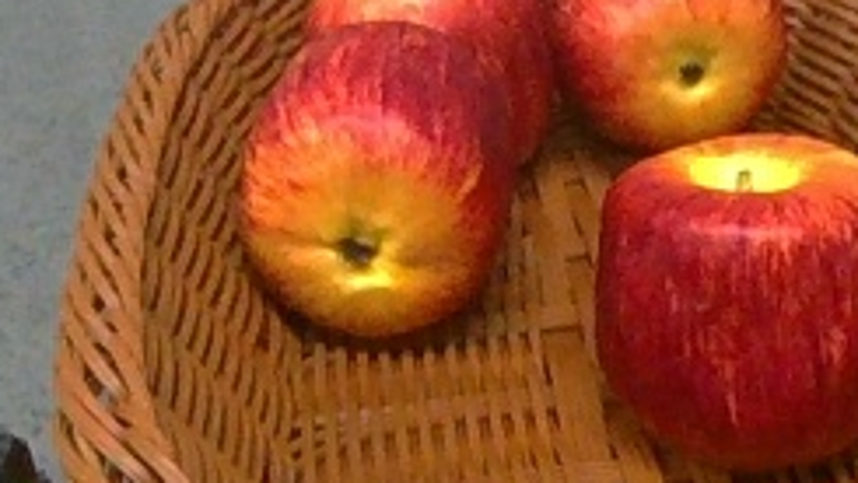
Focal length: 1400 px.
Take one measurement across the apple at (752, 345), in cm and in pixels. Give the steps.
Real size ≈ 7.1 cm
Endpoints: (752, 134), (752, 467)
Size in the image = 467 - 134 = 333 px
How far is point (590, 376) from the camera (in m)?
0.333
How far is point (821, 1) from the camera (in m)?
0.427
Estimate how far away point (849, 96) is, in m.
0.416
